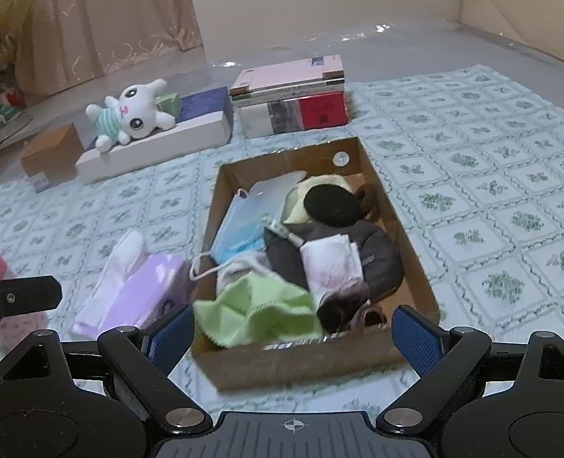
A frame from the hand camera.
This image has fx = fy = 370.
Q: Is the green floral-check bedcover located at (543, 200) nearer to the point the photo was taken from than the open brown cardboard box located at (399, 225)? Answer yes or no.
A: No.
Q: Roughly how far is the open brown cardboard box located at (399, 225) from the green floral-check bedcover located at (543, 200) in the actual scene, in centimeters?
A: Roughly 28.0 centimeters.
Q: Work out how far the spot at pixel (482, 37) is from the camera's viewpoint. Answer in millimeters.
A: Roughly 1235 millimeters.
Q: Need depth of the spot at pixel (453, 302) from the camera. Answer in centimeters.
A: Roughly 36.1 centimeters.
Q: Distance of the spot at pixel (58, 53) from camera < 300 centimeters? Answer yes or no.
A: Yes.
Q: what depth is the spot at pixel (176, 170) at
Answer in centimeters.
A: Roughly 72.0 centimeters.
